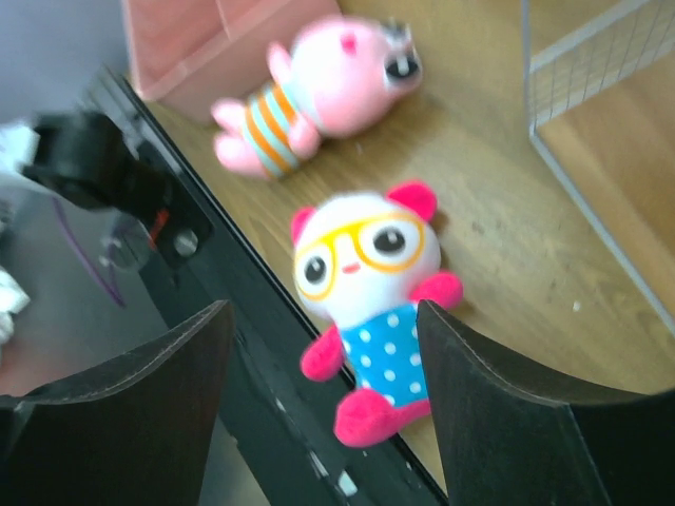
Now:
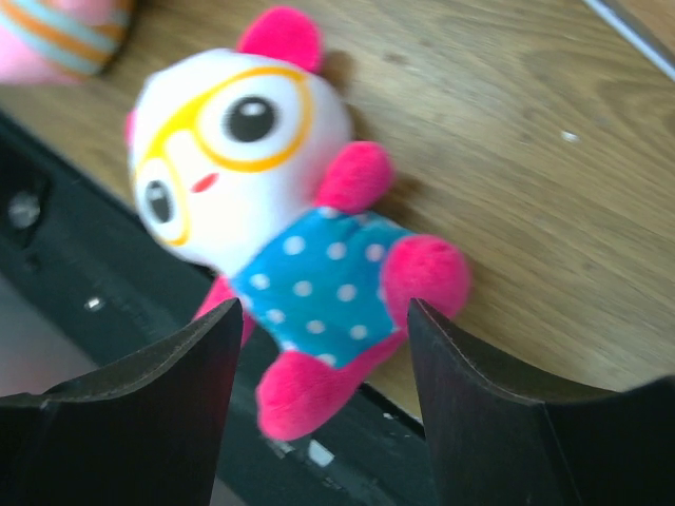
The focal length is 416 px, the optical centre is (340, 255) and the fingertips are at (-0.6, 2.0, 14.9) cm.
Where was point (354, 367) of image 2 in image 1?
[405, 411]
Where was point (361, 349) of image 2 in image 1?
[412, 400]
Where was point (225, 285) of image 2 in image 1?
[337, 332]
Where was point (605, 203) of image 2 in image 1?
[592, 355]
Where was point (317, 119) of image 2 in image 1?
[425, 252]
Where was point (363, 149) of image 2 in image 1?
[450, 277]
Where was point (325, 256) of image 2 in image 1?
[409, 333]
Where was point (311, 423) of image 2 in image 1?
[369, 437]
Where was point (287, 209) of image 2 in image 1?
[394, 298]
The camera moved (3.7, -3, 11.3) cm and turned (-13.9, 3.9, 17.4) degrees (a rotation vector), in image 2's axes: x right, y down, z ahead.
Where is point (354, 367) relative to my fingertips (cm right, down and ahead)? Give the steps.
Same point in image 1: (405, 411)
Lens distortion: small
Corrected for the turn = (405, 411) rotated by (13.9, -3.9, -17.4) degrees = (400, 284)
Shift in y = 284 - 367 = -83 px
Pixels from centre = 284 - 255 = 29 px
Depth = (focal length * move down - pixels from centre * move ahead) / shift = (416 * (-3) - 29 * 11.3) / (-83) = (-1248 - 327.7) / (-83) = -1575.7 / (-83) = 19.0 cm
Right of the camera = (x - centre x) * depth / focal length = (354 - 340) * 19.0 / 416 = 0.6 cm
Down from the camera = (y - centre y) * depth / focal length = (367 - 255) * 19.0 / 416 = 5.1 cm
Offset = (right, down, depth) - fingertips = (0.6, 5.1, 19.0) - (-0.6, 2.0, 14.9) = (1.2, 3.1, 4.1) cm
Between the fingers? no
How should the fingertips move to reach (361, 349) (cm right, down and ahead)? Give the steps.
Same point in image 1: (412, 400)
Lens distortion: small
Corrected for the turn = (412, 400) rotated by (13.9, -3.9, -17.4) degrees = (404, 272)
Shift in y = 272 - 349 = -77 px
Pixels from centre = 272 - 255 = 17 px
Depth = (focal length * move down - pixels from centre * move ahead) / shift = (416 * (-3) - 17 * 11.3) / (-77) = (-1248 - 192.1) / (-77) = -1440.1 / (-77) = 18.7 cm
Right of the camera = (x - centre x) * depth / focal length = (361 - 340) * 18.7 / 416 = 0.9 cm
Down from the camera = (y - centre y) * depth / focal length = (349 - 255) * 18.7 / 416 = 4.2 cm
Offset = (right, down, depth) - fingertips = (0.9, 4.2, 18.7) - (-0.6, 2.0, 14.9) = (1.5, 2.2, 3.8) cm
Between the fingers? no
